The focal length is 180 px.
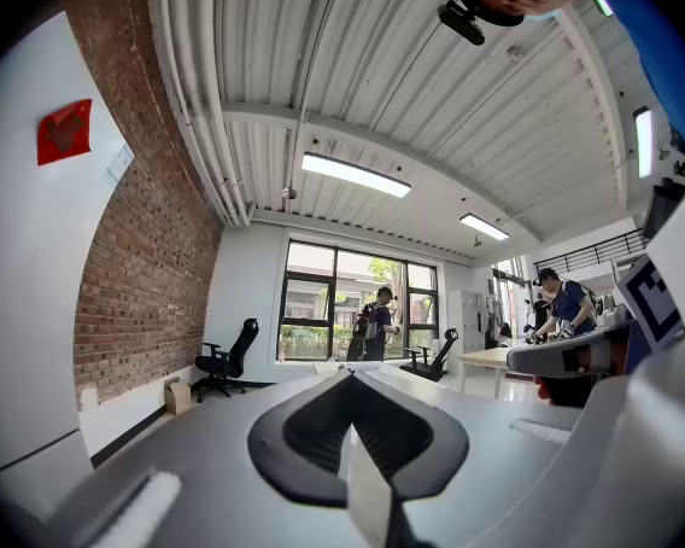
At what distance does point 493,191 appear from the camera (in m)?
1.991

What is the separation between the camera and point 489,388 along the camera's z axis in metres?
2.135

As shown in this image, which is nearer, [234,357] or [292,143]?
[292,143]

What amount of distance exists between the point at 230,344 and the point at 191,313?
2.620 feet

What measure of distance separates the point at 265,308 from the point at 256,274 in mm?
571

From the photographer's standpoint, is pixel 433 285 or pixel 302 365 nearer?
pixel 302 365

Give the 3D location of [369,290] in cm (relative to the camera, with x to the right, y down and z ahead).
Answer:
(55.3, 33.2, 367.3)

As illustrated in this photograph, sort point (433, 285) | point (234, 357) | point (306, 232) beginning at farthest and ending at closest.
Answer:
1. point (433, 285)
2. point (306, 232)
3. point (234, 357)

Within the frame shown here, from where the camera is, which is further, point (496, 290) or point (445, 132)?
point (496, 290)

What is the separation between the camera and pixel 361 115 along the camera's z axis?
139.7 cm

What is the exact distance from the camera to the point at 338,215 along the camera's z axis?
3106 mm

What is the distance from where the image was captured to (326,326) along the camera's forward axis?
3179 mm

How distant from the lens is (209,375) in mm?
1998

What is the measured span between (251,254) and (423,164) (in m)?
2.763

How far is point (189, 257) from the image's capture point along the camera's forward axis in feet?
5.940

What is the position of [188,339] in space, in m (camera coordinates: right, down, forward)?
(-1.972, 0.815, 1.849)

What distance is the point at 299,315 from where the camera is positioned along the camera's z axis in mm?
3096

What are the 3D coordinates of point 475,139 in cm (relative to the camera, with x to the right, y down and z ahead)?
(135.4, -141.2, 137.9)

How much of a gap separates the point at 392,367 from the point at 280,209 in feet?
9.629

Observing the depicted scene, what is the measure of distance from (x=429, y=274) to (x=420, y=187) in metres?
2.591

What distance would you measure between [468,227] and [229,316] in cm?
441.8

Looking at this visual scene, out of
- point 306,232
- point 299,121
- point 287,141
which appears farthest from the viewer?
point 306,232

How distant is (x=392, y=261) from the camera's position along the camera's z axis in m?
4.002
